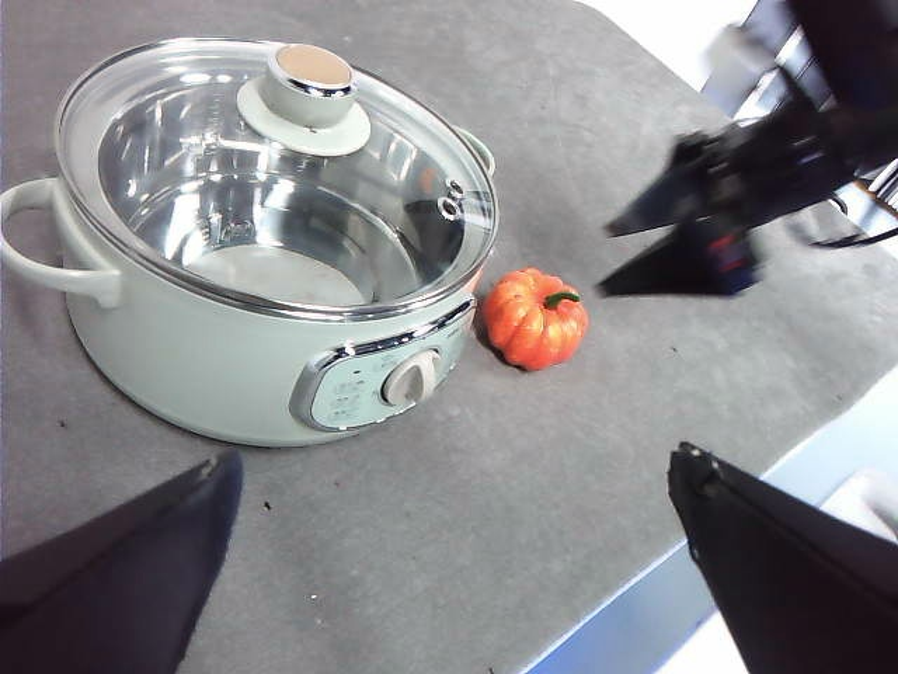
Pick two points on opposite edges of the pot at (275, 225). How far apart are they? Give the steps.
Physical size ≈ 21.7 cm
Opposite edges: (150, 409), (356, 69)
Apparent size = √((356 − 150)² + (409 − 69)²) = 398 px
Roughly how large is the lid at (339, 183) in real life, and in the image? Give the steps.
Physical size ≈ 24.5 cm
Opposite edges: (60, 159), (493, 197)
Apparent size = √((493 − 60)² + (197 − 159)²) = 435 px
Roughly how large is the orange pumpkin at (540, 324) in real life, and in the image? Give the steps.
Physical size ≈ 8.0 cm
Opposite edges: (492, 291), (575, 349)
Apparent size = √((575 − 492)² + (349 − 291)²) = 101 px
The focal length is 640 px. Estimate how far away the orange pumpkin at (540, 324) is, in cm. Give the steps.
Distance from the camera = focal length × physical size ÷ apparent size = 640 × 8.0 ÷ 101 = 50.7 cm
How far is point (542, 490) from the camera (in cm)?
44.1
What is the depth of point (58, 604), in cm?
7.9
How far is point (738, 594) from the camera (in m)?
0.11
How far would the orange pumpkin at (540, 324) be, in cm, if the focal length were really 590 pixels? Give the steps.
Distance from the camera = focal length × physical size ÷ apparent size = 590 × 8.0 ÷ 101 = 46.7 cm
